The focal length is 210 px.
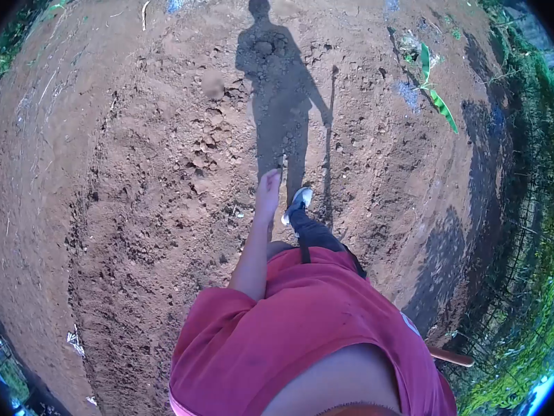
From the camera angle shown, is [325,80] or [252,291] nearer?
[252,291]

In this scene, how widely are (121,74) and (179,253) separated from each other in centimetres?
145.6

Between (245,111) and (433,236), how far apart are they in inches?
69.97

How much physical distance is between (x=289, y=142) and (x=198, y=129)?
55.7 centimetres

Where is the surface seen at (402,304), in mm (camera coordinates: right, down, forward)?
(1111, 841, 1508)

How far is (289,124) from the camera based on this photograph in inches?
48.22

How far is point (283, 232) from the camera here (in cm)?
135.0

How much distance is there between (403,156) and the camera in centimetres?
139.5

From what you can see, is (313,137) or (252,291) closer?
(252,291)

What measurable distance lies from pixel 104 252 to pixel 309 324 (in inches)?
65.10

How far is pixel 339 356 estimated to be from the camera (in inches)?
6.23

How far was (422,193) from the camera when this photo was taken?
138.0cm

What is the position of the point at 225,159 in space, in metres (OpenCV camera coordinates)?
(-0.315, -0.294, 1.258)

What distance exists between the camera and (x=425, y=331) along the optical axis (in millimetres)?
1551

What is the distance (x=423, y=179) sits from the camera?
4.499 feet

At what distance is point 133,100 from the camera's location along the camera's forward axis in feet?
3.355

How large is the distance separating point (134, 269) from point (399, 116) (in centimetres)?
227.2

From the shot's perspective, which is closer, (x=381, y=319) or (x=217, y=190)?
(x=381, y=319)

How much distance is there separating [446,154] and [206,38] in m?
2.109

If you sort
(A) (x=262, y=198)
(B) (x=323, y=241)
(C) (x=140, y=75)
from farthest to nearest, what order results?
(C) (x=140, y=75)
(B) (x=323, y=241)
(A) (x=262, y=198)

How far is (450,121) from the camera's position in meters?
1.122

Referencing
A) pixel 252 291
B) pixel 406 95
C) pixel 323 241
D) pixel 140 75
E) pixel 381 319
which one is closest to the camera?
pixel 381 319

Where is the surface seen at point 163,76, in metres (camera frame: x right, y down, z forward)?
(-0.740, -0.866, 1.055)
